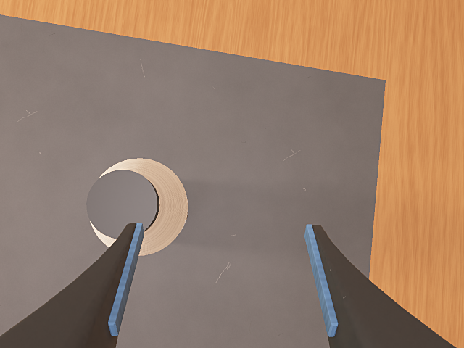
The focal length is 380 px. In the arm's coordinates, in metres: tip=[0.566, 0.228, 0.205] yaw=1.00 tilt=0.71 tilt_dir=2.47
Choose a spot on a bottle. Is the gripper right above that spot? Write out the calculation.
Bottle: at (138, 203)
Going straight down, the gripper lands at: (200, 218)
Offset right in the picture ≈ -0.031 m
Offset up in the picture ≈ 0.008 m
Picture right, in the arm's axes = (cos(yaw), sin(yaw)) = (cos(1.00), sin(1.00)) = (0.540, 0.841)
Picture up, in the arm's axes = (-sin(yaw), cos(yaw)) = (-0.841, 0.540)
Move = offset right * picture right + offset up * picture up = -0.031 * (0.540, 0.841) + 0.008 * (-0.841, 0.540) = (-0.023, -0.022) m
Goal = tip + move = (0.566, 0.228) + (-0.023, -0.022) = (0.543, 0.206) m
Length of the move = sqrt((-0.023)^2 + (-0.022)^2) = 0.032 m
Lined up (within 0.02 m)? 0.032 >= 0.02, so no
